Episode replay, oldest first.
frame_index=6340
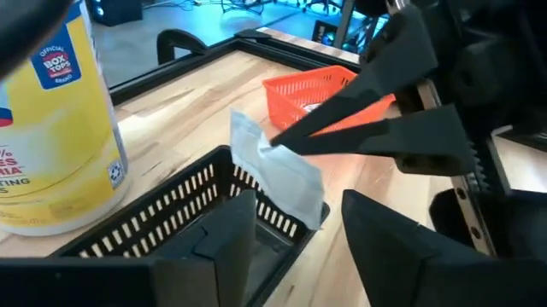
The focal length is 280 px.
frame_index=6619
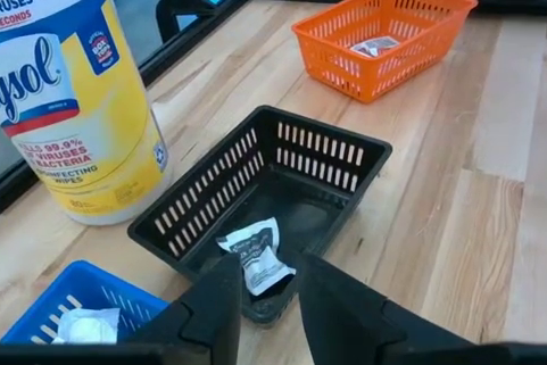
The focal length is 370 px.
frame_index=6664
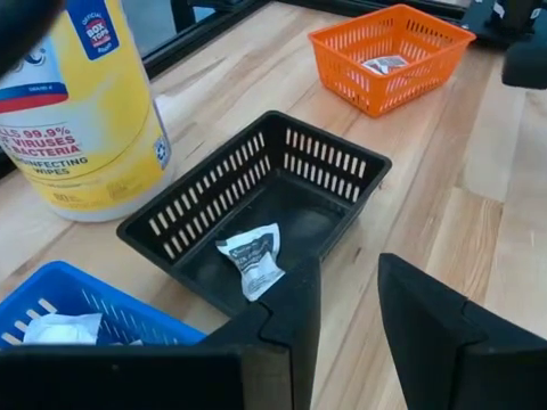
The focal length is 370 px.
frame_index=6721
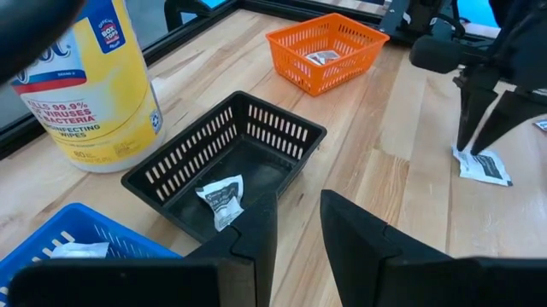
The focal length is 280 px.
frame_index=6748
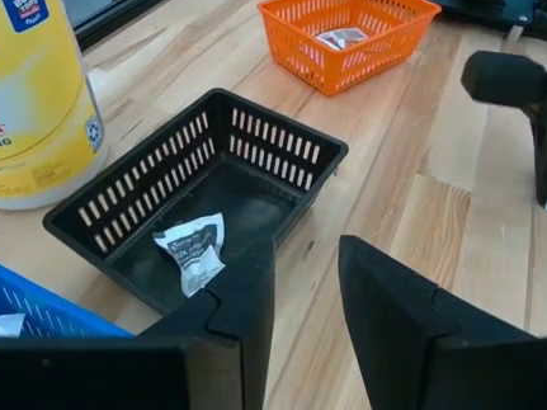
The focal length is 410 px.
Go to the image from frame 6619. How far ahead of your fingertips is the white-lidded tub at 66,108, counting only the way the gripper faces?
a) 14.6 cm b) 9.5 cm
a
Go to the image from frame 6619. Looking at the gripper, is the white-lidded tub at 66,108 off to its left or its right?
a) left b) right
a
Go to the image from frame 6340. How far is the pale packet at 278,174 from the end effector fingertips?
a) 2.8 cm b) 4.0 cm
a
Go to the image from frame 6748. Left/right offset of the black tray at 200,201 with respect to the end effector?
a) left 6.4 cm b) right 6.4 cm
a
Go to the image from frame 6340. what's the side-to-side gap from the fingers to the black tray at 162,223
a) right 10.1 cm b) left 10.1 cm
b
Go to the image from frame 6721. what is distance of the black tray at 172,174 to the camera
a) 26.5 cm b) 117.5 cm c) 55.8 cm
a
